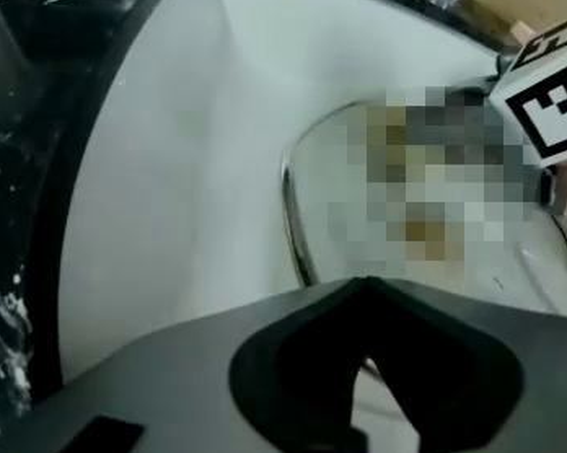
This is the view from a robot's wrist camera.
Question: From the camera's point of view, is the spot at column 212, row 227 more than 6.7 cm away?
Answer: Yes.

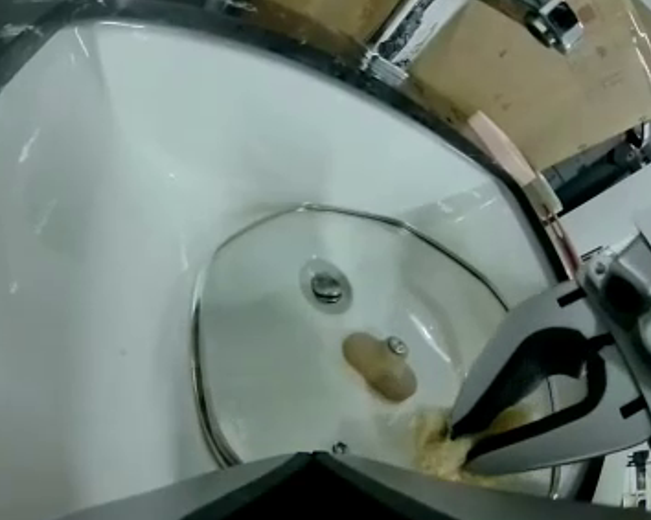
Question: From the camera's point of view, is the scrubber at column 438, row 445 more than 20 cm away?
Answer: No.

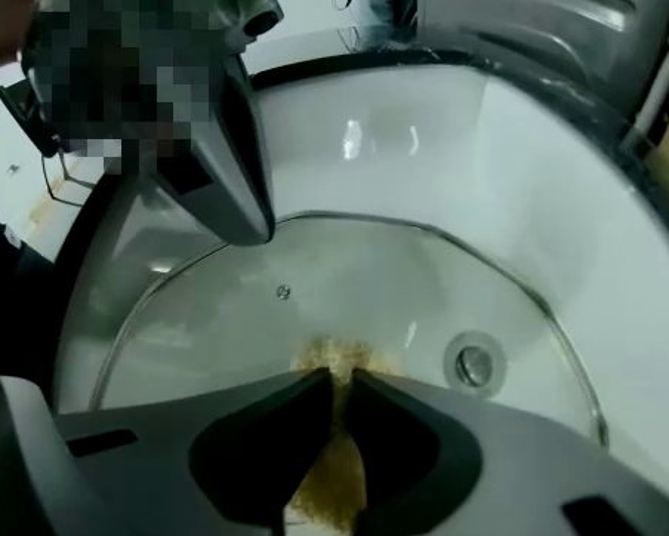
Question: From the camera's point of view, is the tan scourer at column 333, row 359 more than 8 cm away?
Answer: Yes.

